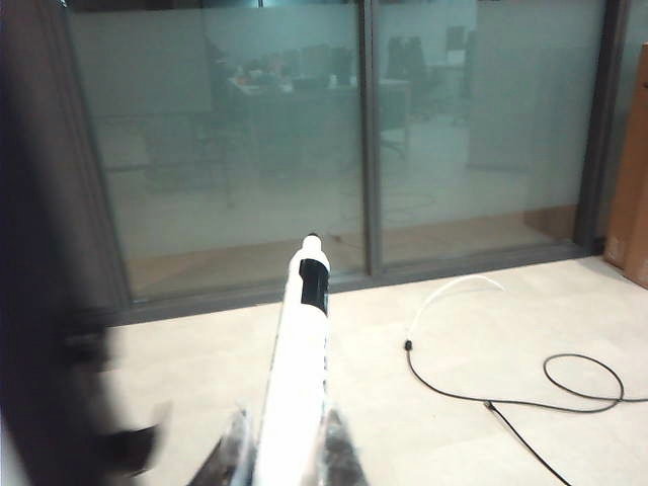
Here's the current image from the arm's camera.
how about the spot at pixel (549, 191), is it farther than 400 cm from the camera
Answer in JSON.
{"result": false}
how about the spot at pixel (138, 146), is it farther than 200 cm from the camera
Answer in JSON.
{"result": false}
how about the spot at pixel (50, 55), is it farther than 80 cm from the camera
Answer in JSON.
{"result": true}
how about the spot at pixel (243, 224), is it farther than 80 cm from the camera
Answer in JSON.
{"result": true}
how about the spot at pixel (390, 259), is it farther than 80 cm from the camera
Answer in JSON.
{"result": true}
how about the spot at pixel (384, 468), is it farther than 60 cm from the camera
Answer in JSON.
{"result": true}
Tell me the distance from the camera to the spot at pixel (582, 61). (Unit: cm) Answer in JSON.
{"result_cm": 191}
